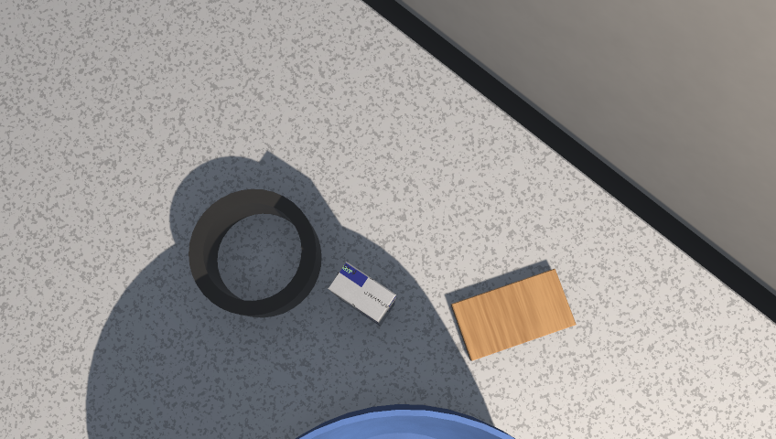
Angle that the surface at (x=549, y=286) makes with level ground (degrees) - 0 deg
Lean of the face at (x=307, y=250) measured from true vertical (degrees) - 90 deg
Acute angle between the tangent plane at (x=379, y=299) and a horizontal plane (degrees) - 0 deg
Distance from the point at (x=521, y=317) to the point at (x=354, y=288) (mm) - 179 mm
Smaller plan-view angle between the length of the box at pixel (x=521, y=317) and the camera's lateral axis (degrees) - 19 deg
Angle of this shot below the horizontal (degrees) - 81 deg
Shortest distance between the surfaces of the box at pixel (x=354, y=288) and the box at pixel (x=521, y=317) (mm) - 46 mm
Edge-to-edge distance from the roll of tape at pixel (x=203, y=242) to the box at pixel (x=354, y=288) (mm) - 25 mm
